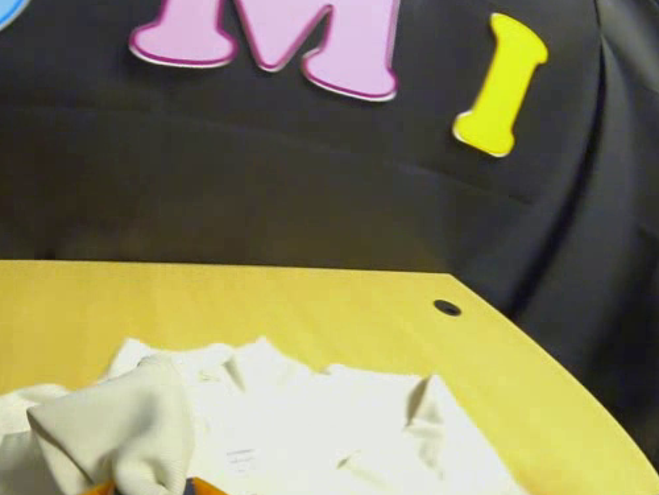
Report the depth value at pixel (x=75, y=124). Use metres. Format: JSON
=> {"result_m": 0.412}
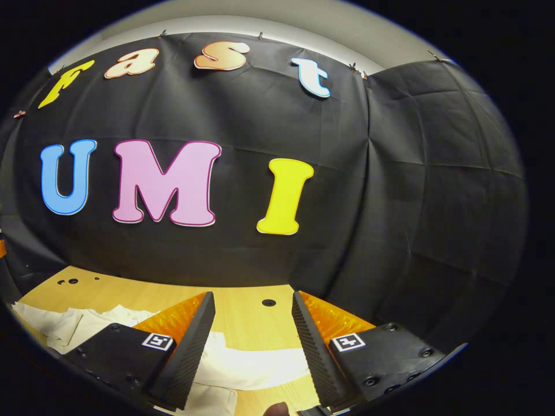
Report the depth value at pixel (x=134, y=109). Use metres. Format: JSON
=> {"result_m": 0.385}
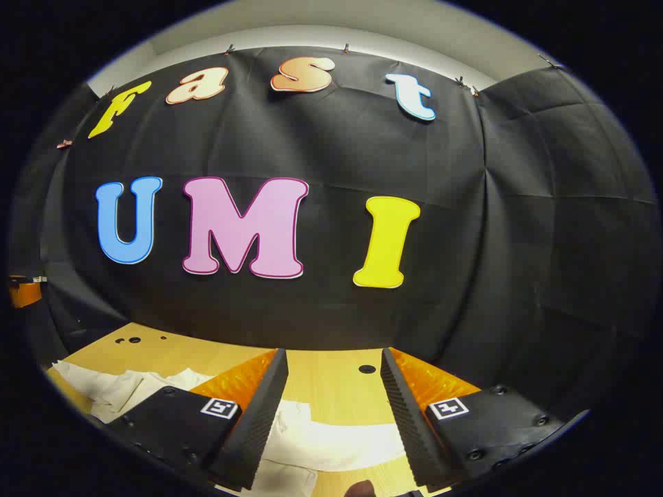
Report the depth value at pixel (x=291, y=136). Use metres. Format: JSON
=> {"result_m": 0.541}
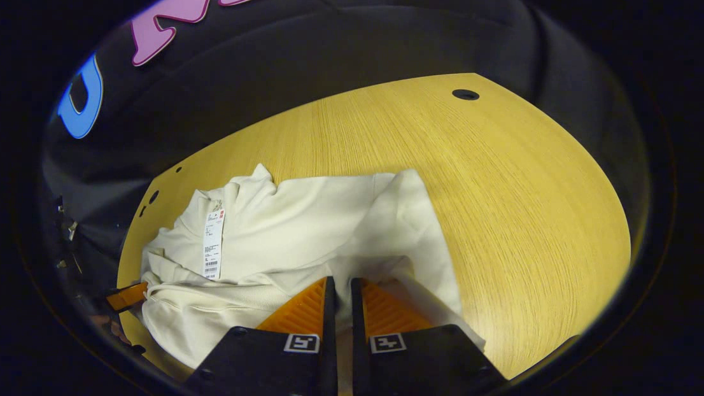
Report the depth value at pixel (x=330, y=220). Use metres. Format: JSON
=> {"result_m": 0.207}
